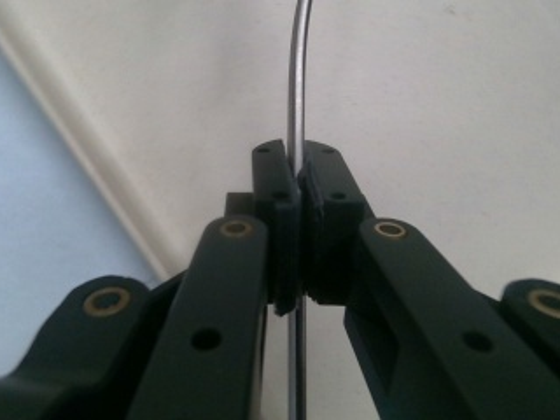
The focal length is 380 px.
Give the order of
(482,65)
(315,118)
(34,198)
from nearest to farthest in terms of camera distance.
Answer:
(34,198) → (315,118) → (482,65)

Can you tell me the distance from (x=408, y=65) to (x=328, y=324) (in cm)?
10.5

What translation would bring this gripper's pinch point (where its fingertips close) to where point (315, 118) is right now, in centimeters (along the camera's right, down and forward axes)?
(1.2, -2.9, 3.3)

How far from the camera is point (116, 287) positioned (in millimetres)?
66

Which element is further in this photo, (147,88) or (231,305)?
(147,88)

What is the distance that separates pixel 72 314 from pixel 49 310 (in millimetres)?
73

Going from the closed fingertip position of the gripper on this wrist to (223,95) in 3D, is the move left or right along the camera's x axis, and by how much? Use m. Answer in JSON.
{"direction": "left", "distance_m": 0.021}

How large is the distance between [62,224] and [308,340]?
9.3 centimetres

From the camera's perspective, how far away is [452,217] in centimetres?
15.4

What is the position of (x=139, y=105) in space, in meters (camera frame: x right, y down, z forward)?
(-0.047, -0.035, 0.125)

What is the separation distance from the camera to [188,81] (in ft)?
0.426

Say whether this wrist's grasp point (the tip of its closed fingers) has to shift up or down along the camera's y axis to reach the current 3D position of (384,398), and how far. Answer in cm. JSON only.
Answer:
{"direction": "down", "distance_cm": 3.9}

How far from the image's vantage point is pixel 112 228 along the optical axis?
12.5cm

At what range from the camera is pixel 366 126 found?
5.76 inches

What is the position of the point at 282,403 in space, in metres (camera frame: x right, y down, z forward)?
(0.001, 0.067, 0.131)

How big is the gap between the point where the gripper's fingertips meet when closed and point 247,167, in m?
0.031

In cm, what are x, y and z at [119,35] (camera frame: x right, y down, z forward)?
(-5.4, -5.8, 12.5)

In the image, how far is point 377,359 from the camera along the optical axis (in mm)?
74

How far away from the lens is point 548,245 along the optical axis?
16.6 centimetres

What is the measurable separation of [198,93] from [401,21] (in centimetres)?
8.7

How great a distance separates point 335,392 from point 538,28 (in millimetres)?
176

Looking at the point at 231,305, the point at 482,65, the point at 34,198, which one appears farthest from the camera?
the point at 482,65

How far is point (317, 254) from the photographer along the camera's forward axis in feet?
0.281

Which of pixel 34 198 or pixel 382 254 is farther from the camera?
pixel 34 198

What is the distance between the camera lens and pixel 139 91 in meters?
0.125

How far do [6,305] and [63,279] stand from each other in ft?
0.060
